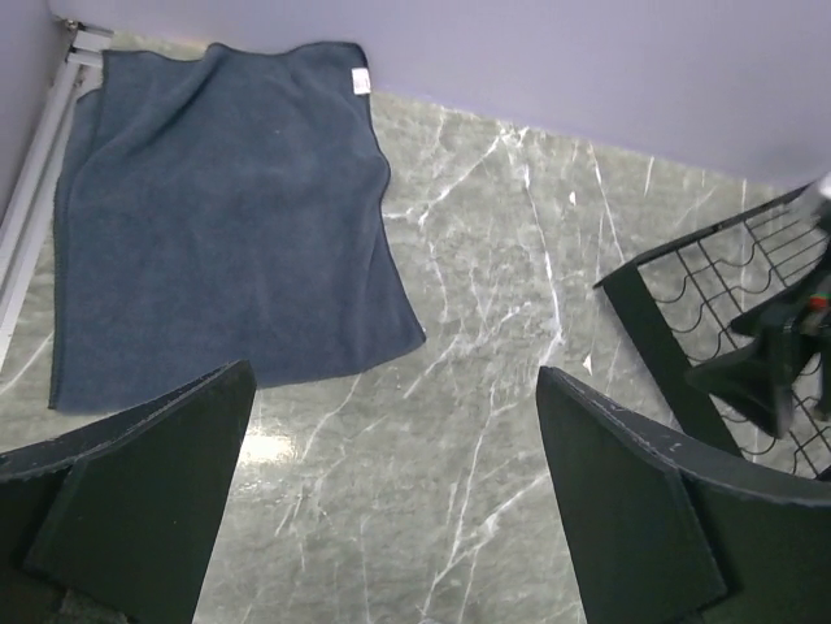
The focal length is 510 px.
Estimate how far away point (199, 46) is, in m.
0.510
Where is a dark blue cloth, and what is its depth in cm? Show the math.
Position in the image: (221, 237)
Edge pixels: (55, 239), (385, 190)
Apparent size = sqrt((385 - 55)^2 + (239 - 190)^2) = 334 px
True size ≈ 28.5 cm
Depth = focal length * true size / apparent size = 510 * 28.5 / 334 = 43.5 cm
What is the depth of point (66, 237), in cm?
41.0
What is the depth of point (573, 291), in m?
0.540
